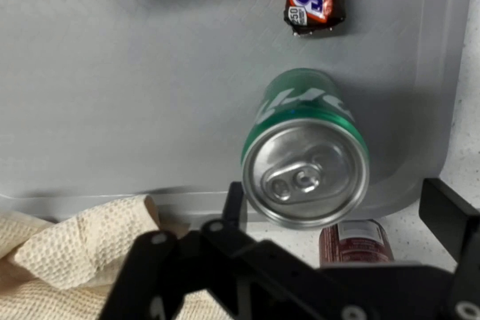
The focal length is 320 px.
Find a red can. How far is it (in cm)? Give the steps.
Position in the image: (356, 242)
Opposite edges: (318, 244), (387, 240)
Apparent size = √((387 - 318)² + (244 - 240)²) = 69 px
True size ≈ 5.3 cm
Depth = focal length · true size / apparent size = 320 · 5.3 / 69 = 24.6 cm
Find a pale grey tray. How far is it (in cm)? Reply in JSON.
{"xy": [119, 111], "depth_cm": 24.8}
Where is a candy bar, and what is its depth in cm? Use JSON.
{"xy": [314, 15], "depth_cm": 18.1}
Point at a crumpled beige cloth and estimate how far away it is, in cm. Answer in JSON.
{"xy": [92, 249], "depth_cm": 23.9}
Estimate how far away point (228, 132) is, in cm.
24.7
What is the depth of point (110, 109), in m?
0.248
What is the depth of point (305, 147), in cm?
13.6
